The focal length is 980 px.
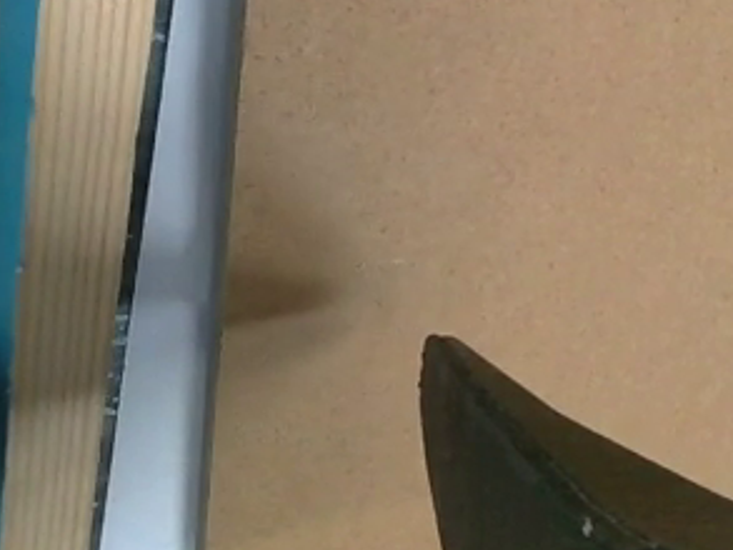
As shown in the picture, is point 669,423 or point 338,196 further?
point 669,423

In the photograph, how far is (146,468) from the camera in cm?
17.4

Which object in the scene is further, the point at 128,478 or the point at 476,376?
the point at 128,478

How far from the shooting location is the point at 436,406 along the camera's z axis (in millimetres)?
136

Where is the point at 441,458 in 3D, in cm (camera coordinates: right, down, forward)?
(1.0, 2.4, 13.4)

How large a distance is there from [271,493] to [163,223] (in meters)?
0.062

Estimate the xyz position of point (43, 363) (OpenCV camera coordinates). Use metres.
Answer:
(-0.045, 0.012, 0.134)

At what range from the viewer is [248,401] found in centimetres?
17.6

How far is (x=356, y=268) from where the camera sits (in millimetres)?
174

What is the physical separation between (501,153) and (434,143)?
0.048 feet

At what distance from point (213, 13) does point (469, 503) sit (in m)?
0.078

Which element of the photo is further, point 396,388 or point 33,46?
point 396,388

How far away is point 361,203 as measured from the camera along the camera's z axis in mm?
169

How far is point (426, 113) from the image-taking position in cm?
16.7

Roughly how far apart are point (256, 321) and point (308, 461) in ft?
0.112

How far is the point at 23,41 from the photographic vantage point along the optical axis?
120mm

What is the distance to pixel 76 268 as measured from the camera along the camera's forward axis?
0.428 ft

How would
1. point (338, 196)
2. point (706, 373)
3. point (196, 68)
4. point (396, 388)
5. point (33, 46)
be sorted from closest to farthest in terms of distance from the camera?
1. point (33, 46)
2. point (196, 68)
3. point (338, 196)
4. point (396, 388)
5. point (706, 373)

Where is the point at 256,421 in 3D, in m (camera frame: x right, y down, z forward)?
(-0.020, 0.027, 0.179)

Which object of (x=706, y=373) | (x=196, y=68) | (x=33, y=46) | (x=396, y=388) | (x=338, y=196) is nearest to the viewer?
(x=33, y=46)

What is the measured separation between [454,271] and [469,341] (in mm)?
17

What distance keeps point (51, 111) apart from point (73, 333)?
32 millimetres

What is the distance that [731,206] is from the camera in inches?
8.34
